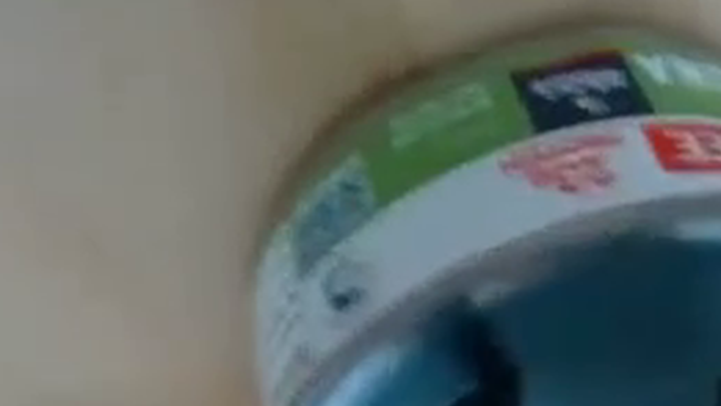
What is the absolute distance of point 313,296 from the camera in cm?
11.2

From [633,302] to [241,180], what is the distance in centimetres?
5.6

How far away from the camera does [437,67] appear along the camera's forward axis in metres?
0.120

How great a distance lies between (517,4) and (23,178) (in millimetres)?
66

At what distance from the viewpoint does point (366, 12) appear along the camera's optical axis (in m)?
0.114

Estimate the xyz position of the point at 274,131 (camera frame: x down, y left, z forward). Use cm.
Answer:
(-0.9, 1.1, 12.5)

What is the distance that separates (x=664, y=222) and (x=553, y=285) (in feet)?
0.049

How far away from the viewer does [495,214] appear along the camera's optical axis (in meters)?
0.101

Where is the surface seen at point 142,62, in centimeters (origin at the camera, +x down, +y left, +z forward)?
(-1.6, 2.5, 11.5)

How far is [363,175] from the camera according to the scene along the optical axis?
115 mm

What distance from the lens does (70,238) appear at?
0.431ft

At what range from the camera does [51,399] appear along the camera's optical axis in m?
0.154

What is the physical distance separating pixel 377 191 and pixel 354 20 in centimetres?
2.1

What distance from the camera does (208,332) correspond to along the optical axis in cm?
14.8

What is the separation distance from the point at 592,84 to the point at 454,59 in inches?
0.76

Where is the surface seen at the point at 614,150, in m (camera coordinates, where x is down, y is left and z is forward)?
(-0.006, -0.030, 0.103)

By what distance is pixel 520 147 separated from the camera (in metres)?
0.106

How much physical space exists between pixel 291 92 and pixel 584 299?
0.151 ft
